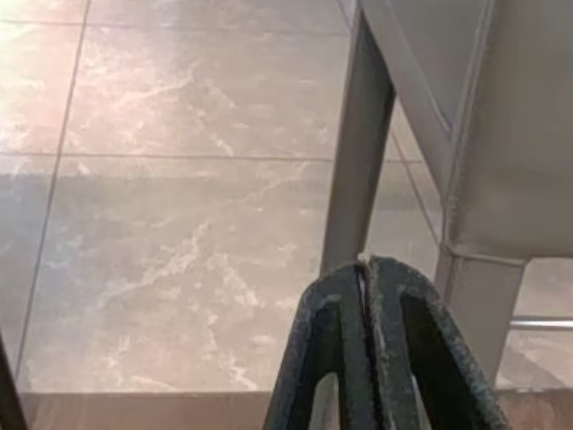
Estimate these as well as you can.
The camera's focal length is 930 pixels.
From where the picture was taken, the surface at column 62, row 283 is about 1.31 meters away.
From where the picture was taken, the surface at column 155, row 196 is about 1.52 meters away.
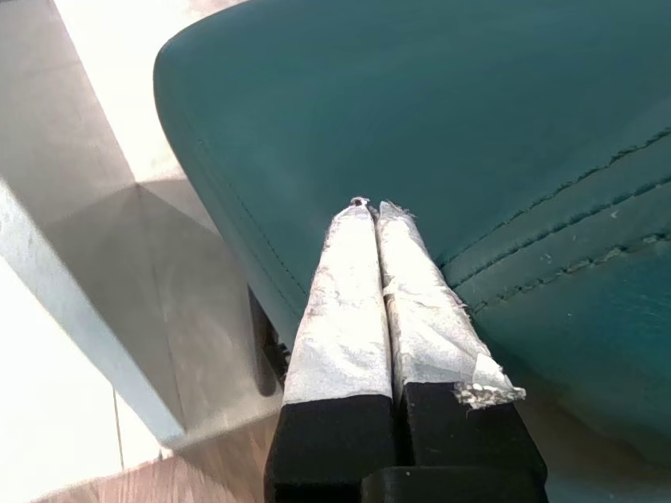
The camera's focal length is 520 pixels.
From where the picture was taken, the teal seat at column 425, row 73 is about 0.31 meters away.
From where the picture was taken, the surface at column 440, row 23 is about 0.34 meters away.
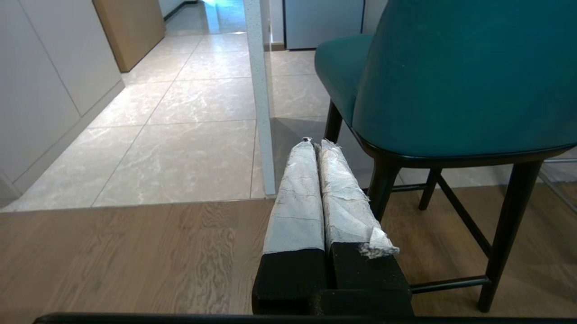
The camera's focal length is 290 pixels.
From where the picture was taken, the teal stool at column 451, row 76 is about 0.31 meters away.
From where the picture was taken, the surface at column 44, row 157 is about 1.29 meters away.
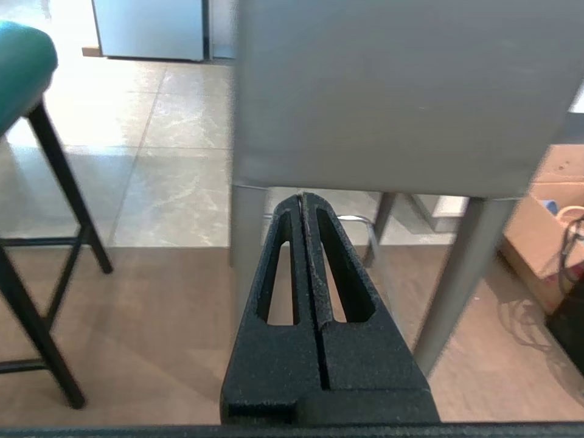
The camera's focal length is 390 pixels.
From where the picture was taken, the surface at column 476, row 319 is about 1.04 meters away.
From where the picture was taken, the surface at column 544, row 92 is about 0.43 meters away.
